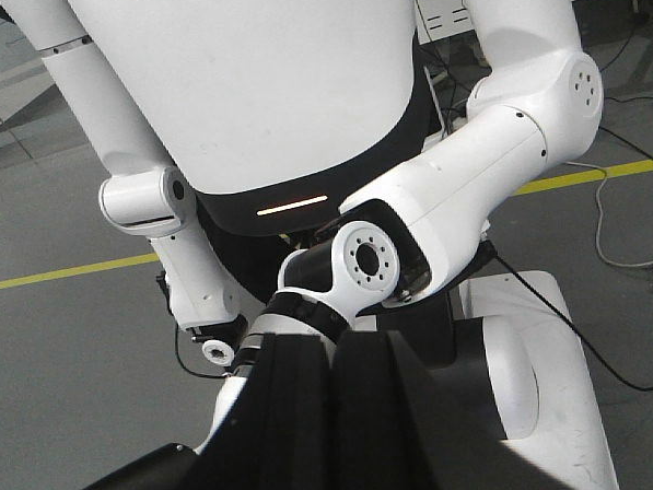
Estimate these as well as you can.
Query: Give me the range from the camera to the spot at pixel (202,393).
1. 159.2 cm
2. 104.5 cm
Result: 1
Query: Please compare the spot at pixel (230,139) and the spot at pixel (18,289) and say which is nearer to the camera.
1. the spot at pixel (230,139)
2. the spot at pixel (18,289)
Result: 1
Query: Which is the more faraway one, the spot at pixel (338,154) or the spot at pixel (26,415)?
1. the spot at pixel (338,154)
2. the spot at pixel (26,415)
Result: 2
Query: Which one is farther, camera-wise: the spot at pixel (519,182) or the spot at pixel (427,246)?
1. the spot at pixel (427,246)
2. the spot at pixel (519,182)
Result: 2
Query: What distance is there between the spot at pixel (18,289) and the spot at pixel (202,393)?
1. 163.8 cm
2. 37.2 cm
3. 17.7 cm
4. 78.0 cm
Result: 1
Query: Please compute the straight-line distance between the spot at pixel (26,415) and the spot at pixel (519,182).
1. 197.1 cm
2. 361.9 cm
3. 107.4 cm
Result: 1
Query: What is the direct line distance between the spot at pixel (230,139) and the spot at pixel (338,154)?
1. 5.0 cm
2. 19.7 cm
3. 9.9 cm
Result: 3
